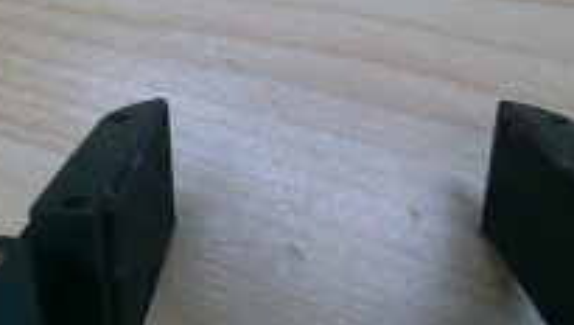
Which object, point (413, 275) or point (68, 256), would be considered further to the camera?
point (413, 275)

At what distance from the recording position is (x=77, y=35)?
12.5 cm

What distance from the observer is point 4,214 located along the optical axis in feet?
0.354

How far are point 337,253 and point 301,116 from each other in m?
0.028

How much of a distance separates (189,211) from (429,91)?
52mm

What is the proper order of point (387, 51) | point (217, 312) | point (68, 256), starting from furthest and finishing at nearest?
point (387, 51) > point (217, 312) > point (68, 256)

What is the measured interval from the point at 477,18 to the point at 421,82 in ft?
0.070

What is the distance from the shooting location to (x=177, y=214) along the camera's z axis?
0.356 feet

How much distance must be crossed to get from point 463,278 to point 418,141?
2.6cm

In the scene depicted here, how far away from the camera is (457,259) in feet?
0.345

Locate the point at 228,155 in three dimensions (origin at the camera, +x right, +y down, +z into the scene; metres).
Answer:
(-0.011, -0.001, 0.113)

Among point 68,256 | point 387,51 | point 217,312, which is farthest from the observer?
point 387,51

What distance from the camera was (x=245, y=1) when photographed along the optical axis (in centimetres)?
12.9

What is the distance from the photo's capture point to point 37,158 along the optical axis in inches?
4.43

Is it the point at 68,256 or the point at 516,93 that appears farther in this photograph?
the point at 516,93

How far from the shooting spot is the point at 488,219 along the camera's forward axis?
0.349 ft

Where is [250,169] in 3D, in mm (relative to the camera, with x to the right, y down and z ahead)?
(-7, 1, 112)

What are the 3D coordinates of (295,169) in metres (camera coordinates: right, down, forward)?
(0.002, 0.001, 0.112)

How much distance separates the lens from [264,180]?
0.365 feet

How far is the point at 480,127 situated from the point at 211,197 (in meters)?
0.052

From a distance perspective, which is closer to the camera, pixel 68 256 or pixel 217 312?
pixel 68 256

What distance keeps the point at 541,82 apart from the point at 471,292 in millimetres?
46

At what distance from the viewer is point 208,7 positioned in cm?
12.9
